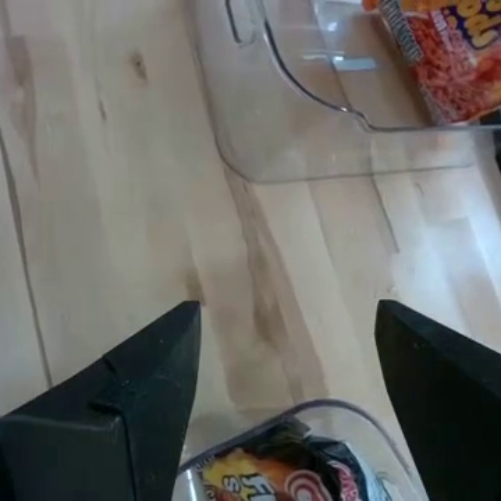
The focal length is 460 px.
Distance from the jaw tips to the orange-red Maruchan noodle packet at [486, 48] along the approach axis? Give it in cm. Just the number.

24.0

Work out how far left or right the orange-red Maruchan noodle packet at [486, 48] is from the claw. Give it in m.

right: 0.146

